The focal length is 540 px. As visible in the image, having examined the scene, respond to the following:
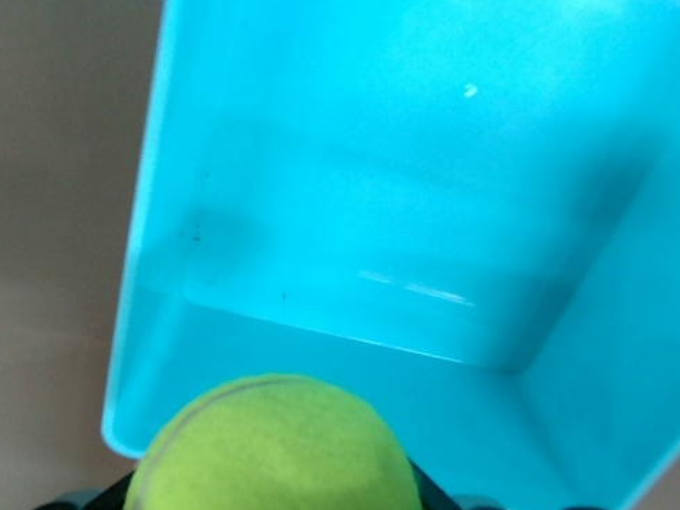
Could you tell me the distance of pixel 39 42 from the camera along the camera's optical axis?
229 mm

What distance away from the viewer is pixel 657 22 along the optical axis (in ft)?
0.81

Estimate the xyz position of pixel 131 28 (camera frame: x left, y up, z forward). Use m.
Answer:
(0.090, 0.098, 0.230)

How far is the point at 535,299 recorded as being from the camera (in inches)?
12.45

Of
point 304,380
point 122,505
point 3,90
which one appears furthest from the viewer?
point 3,90

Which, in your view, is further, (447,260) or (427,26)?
(447,260)

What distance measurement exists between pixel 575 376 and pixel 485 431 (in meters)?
0.06

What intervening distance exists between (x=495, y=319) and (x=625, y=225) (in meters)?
0.09

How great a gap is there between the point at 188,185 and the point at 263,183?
39 millimetres

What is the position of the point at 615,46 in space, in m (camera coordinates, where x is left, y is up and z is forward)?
(-0.128, 0.097, 0.251)

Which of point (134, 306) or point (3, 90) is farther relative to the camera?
point (3, 90)

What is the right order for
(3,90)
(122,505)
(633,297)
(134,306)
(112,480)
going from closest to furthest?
(122,505)
(134,306)
(3,90)
(633,297)
(112,480)

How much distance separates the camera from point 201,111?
230mm

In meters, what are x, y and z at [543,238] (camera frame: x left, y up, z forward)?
(-0.112, 0.009, 0.298)

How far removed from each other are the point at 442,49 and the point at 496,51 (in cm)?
2.5

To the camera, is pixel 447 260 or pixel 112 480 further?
pixel 112 480

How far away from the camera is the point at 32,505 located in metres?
0.37

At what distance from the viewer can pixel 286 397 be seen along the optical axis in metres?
0.12

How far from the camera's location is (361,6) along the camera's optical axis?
23.4 centimetres

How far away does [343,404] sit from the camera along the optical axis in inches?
4.96

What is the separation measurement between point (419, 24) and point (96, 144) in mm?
161

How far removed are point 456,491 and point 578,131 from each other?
0.609ft

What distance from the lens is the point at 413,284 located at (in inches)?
12.03
